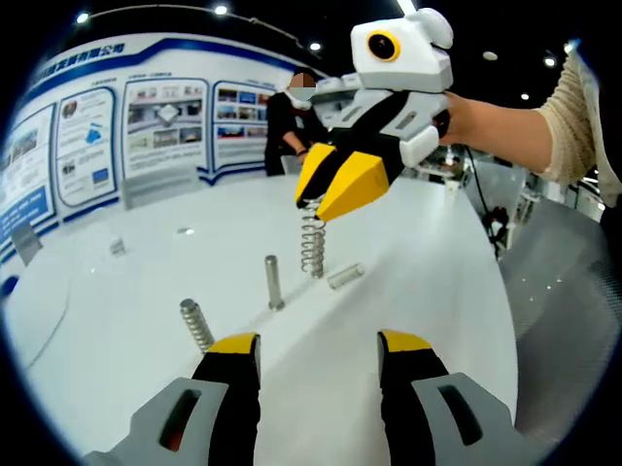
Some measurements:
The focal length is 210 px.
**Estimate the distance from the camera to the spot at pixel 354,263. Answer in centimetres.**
The camera is 28.8cm from the spot at pixel 354,263.

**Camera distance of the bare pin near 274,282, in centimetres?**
That's 18.8cm.

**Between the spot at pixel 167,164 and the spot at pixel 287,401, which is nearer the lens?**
That would be the spot at pixel 287,401.

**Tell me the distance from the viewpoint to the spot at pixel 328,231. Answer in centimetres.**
It's 40.0cm away.

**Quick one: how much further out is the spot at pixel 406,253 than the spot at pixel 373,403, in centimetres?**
It's 20.7cm deeper.

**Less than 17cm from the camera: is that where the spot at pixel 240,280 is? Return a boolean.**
false

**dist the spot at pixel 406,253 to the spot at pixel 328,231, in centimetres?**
About 15.7cm, straight-line.

